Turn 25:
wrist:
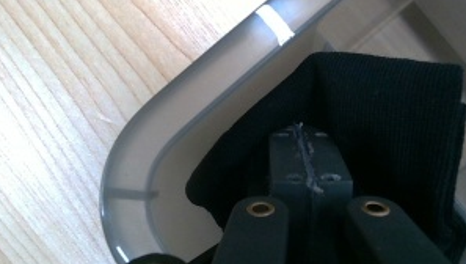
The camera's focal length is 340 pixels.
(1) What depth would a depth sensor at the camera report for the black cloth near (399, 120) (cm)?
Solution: 8.3 centimetres.
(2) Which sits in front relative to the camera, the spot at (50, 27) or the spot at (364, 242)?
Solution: The spot at (364, 242).
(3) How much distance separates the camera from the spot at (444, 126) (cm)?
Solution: 7.8 centimetres.
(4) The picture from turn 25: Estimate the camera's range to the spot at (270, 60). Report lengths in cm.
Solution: 6.8 centimetres.
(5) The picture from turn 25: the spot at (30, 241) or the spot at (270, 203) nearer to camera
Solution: The spot at (270, 203).
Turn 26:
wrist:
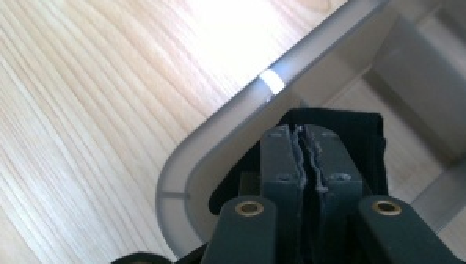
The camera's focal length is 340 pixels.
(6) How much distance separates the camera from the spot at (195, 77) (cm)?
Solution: 20.0 centimetres.
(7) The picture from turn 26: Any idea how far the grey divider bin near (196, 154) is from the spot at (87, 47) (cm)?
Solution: 13.8 centimetres.
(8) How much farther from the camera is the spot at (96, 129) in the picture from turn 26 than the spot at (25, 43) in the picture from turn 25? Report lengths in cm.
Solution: 4.2 centimetres.
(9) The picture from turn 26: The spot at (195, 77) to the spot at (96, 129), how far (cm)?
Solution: 6.2 centimetres.
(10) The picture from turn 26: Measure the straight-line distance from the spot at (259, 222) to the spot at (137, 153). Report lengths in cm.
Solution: 14.1 centimetres.
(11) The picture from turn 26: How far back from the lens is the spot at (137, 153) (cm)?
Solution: 19.5 centimetres.
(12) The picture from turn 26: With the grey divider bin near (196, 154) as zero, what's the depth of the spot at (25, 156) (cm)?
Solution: 9.2 centimetres.
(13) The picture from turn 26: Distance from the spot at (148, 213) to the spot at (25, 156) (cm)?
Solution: 7.7 centimetres.
